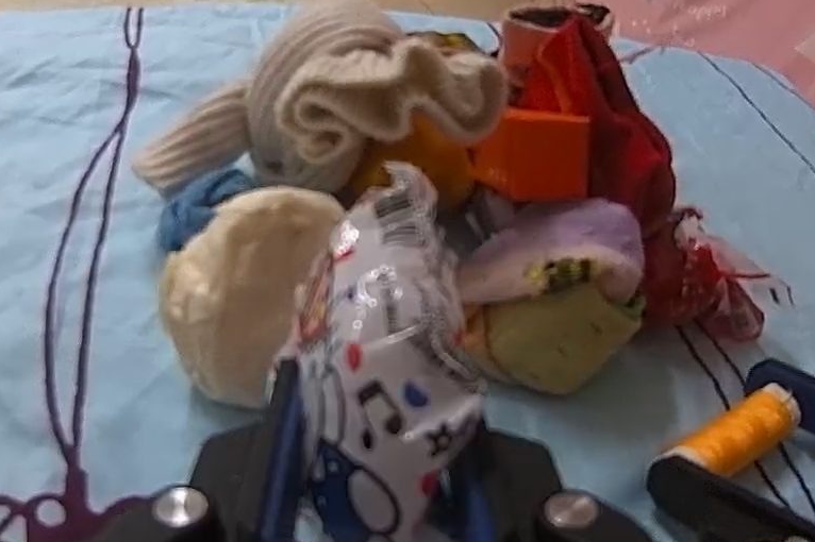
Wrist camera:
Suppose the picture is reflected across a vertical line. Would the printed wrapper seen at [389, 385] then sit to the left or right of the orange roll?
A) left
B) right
B
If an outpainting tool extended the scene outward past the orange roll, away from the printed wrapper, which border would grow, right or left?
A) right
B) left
A
